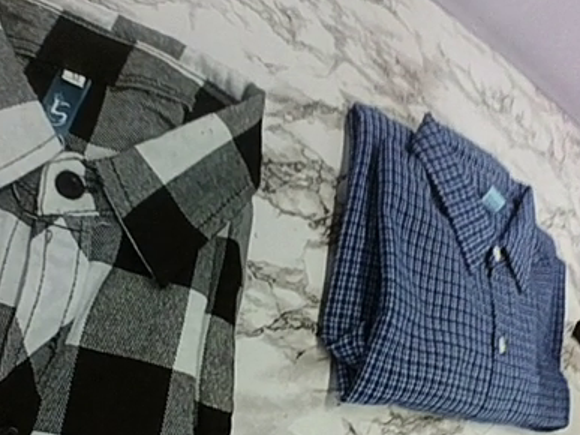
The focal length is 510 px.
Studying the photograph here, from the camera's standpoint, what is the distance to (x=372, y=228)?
1.096ft

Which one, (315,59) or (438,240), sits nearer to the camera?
(438,240)

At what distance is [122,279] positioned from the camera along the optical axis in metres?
0.20

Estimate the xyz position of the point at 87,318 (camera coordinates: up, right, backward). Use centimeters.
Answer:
(-3.9, -7.9, -18.5)

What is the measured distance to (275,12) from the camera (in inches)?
14.81

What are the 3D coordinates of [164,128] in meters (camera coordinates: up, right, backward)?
(0.040, -0.055, -0.216)

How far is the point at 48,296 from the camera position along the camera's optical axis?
0.17m

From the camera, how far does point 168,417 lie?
0.18 m

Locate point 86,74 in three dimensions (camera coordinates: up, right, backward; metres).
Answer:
(0.065, -0.090, -0.207)

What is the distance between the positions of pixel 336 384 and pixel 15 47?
26.3cm

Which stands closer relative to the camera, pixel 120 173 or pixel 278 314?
pixel 120 173

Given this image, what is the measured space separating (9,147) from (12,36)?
61mm

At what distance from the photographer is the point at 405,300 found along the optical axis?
0.31m

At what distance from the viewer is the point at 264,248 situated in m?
0.31

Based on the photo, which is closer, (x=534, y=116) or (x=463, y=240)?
(x=463, y=240)

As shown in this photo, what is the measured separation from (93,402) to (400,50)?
41.1cm

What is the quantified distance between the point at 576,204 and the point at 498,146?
20.5 cm

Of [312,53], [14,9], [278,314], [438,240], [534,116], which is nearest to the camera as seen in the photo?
[14,9]

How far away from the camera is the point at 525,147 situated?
0.57 metres

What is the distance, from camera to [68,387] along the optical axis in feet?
0.56

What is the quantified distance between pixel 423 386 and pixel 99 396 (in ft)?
0.68

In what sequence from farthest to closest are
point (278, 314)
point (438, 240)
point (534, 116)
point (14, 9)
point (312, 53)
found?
point (534, 116) > point (312, 53) > point (438, 240) > point (278, 314) > point (14, 9)

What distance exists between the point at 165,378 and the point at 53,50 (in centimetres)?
15.1
